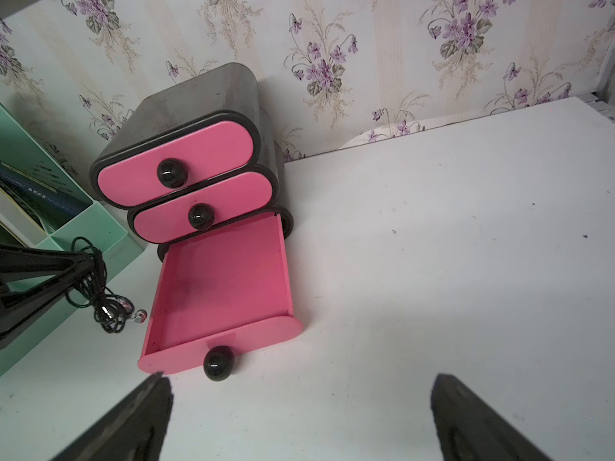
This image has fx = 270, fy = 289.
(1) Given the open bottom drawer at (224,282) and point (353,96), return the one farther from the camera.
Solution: point (353,96)
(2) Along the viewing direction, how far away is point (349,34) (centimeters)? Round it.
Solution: roughly 45cm
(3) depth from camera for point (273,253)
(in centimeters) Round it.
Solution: roughly 37cm
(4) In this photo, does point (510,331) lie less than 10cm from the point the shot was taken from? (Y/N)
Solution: N
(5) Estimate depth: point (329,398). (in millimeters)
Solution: roughly 249mm
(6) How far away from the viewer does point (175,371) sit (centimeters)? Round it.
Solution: roughly 30cm
